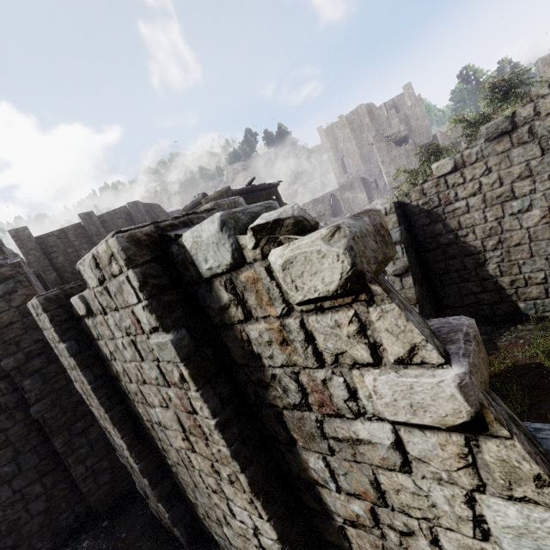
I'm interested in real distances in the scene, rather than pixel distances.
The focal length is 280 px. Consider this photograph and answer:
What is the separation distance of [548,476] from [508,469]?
0.57 feet

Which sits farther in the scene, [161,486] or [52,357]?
[52,357]

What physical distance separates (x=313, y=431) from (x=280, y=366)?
0.71 metres

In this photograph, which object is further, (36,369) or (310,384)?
(36,369)

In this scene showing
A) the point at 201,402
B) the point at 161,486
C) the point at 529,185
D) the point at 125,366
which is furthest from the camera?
the point at 529,185

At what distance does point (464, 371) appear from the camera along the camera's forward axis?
5.10 ft

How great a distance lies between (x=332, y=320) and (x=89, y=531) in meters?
10.6

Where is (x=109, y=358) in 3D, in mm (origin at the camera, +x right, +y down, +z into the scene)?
(-3226, 1634, 5363)

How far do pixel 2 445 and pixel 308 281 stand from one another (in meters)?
10.1

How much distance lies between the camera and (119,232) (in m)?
2.48

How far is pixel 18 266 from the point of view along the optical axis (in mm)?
7426

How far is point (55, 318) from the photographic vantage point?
17.7 feet

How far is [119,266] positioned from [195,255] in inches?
30.4

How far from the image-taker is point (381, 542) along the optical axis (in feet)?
8.45

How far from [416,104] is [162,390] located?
69.3 metres

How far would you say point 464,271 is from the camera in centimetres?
965

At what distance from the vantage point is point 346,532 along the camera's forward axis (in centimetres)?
285

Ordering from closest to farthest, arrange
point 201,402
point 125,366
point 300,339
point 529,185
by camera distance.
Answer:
1. point 300,339
2. point 201,402
3. point 125,366
4. point 529,185

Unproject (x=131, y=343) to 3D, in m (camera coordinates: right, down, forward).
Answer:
(-1.67, 0.79, 3.19)

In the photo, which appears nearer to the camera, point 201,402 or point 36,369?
point 201,402

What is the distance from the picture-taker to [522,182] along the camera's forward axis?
7.98m

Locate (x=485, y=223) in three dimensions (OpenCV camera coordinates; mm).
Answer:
(6733, -1639, 8812)

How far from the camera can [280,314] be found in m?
2.19
